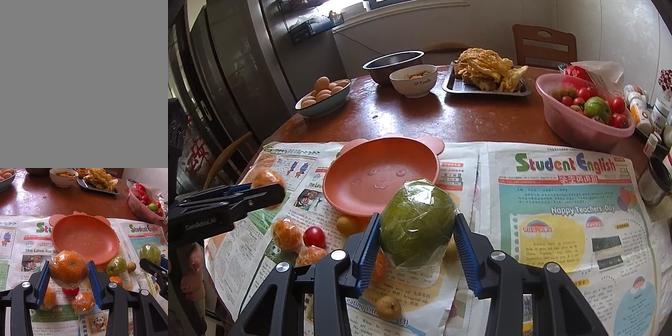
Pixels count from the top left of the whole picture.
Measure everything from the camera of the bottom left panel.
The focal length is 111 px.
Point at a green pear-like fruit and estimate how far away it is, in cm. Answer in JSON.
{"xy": [116, 267], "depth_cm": 19.4}
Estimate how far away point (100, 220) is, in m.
0.28
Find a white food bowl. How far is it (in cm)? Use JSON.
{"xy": [64, 177], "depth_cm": 34.7}
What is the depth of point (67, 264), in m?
0.10
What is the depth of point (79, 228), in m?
0.28
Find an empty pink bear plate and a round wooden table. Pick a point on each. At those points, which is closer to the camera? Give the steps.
Empty pink bear plate: pixel (85, 240), depth ~ 26.1 cm
Round wooden table: pixel (36, 199), depth ~ 33.3 cm
Comparison: 26.1 < 33.3
Closer: empty pink bear plate
